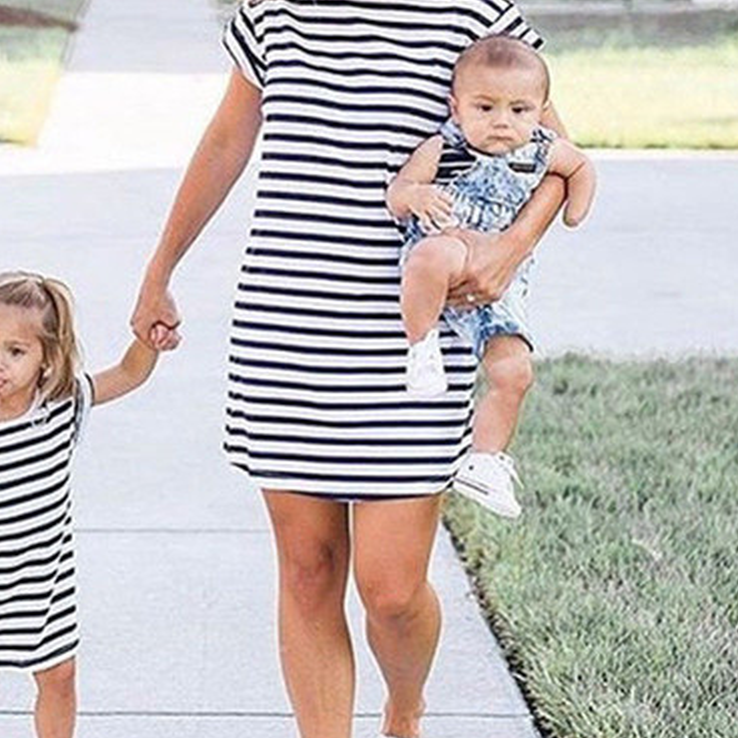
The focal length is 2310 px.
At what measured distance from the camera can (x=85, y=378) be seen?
3.96 meters

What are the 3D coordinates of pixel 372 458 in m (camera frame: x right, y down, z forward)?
(0.00, 0.14, 3.59)

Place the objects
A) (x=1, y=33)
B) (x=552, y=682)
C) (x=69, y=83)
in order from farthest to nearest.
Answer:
(x=1, y=33) > (x=69, y=83) > (x=552, y=682)

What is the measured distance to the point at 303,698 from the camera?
3.82 m

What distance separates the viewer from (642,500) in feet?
19.3

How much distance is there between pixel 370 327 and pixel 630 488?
2.51m

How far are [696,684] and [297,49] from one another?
1.63m

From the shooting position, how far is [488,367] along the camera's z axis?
3.71 m

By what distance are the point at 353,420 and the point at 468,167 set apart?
1.41 ft

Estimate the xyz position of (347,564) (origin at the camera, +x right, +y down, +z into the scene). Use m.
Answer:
(-0.04, 0.32, 3.85)

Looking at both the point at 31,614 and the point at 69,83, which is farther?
the point at 69,83

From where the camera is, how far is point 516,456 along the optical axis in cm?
625

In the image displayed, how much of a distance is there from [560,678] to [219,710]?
67 cm

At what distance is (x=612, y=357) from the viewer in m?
7.63

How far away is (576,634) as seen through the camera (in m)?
4.82

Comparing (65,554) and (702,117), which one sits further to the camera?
(702,117)

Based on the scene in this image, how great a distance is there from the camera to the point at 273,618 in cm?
510

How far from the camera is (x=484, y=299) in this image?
11.7 feet

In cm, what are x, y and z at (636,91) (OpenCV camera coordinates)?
(169, -175, 1461)

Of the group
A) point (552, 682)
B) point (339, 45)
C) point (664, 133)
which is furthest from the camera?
point (664, 133)

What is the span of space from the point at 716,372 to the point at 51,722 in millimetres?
3807

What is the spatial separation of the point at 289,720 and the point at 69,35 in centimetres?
1489

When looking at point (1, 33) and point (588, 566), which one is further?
point (1, 33)
